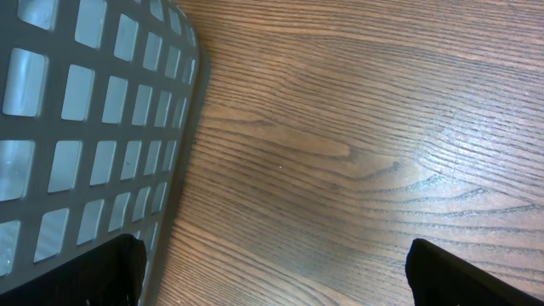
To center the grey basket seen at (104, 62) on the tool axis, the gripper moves 8 centimeters left and 5 centimeters up.
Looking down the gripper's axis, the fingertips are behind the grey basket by 7 centimeters.
